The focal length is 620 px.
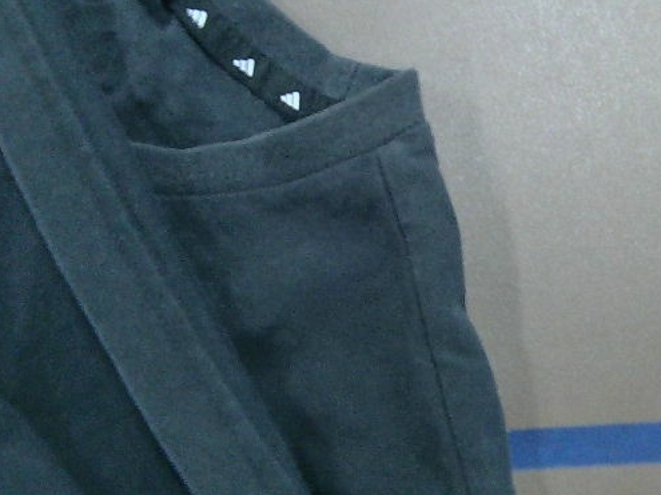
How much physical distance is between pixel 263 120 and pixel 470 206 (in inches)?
2.48

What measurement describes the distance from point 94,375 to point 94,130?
6.5 cm

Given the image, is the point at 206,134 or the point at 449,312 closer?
the point at 449,312

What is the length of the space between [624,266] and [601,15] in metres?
0.07

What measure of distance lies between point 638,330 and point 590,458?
0.111 feet

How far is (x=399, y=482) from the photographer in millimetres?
150

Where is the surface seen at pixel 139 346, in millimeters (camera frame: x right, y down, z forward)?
(-46, 24, 150)

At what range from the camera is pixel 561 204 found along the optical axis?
161 millimetres

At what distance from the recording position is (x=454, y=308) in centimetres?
15.1

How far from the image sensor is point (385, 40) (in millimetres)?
176

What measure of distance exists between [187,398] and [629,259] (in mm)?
115

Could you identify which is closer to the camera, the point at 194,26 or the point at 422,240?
the point at 422,240

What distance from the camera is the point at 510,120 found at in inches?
6.55

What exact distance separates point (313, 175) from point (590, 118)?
3.00 inches

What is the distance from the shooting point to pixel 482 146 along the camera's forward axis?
0.17 m

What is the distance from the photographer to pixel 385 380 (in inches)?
6.08

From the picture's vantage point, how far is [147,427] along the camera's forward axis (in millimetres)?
161

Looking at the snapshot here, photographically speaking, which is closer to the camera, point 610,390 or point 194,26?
point 610,390

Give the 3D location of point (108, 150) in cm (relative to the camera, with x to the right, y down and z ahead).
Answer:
(-5.9, -2.6, 16.5)

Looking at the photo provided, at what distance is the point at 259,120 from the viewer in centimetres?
17.6

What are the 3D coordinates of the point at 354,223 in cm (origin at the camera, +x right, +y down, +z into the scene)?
(0.6, -0.6, 16.1)
